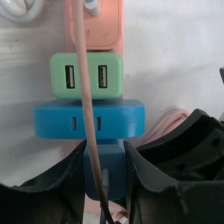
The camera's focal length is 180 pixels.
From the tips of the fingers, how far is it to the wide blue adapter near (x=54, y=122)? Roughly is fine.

2 inches.

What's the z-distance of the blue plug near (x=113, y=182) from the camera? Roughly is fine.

5 inches.

